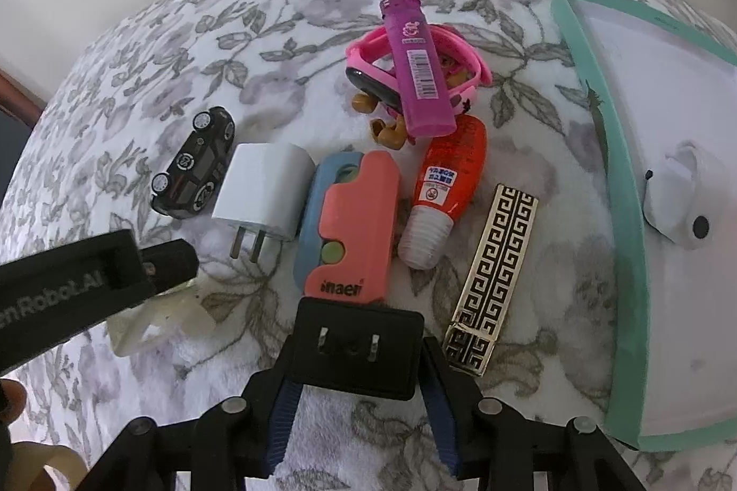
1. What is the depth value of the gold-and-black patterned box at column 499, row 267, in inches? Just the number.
4.8
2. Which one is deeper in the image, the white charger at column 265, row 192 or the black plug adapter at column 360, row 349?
white charger
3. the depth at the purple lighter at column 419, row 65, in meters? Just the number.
0.115
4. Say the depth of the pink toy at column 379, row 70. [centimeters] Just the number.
12.8
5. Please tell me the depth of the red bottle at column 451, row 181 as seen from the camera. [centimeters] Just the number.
13.2
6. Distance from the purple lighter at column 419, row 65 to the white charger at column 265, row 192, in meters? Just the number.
0.088
